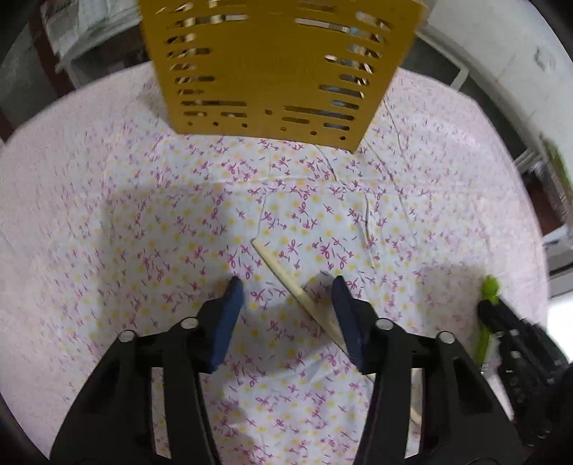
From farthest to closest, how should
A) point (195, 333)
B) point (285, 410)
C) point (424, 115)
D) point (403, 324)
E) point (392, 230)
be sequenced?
point (424, 115)
point (392, 230)
point (403, 324)
point (285, 410)
point (195, 333)

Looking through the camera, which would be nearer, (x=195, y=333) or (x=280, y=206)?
(x=195, y=333)

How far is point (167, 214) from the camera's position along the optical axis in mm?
123

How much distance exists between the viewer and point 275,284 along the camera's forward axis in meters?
0.117

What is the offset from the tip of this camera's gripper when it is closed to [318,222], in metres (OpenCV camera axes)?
(0.020, -0.038, 0.002)

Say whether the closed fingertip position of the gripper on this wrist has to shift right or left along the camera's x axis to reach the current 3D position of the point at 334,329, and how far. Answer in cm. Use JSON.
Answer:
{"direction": "right", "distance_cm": 2.7}

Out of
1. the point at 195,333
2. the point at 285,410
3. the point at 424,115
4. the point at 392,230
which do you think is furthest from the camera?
the point at 424,115

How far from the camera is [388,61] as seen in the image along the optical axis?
0.256 ft

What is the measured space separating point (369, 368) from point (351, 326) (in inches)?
0.88

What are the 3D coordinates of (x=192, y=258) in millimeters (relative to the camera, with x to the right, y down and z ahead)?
(-53, 17, 116)

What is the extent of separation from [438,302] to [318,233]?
3.92 inches

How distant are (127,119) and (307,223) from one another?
18.8 centimetres

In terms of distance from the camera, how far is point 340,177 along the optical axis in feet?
0.477

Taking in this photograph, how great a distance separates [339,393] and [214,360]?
0.262 feet

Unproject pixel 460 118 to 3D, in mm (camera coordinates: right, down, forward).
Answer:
(247, -154, 210)

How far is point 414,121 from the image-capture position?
0.600 feet

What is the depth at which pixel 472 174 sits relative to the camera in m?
0.171

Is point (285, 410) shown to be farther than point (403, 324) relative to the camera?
No

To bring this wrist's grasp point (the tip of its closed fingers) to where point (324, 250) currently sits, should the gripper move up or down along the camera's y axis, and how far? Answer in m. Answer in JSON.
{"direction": "up", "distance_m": 0.022}

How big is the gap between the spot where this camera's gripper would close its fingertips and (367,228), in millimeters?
62

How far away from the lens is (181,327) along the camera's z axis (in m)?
0.072

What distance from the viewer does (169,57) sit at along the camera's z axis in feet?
0.258

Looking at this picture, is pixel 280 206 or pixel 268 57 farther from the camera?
pixel 280 206

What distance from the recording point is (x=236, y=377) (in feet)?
0.315

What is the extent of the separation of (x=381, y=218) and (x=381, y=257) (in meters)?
0.027

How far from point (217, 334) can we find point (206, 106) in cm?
12.7

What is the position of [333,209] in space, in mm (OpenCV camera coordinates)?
(29, -11, 136)
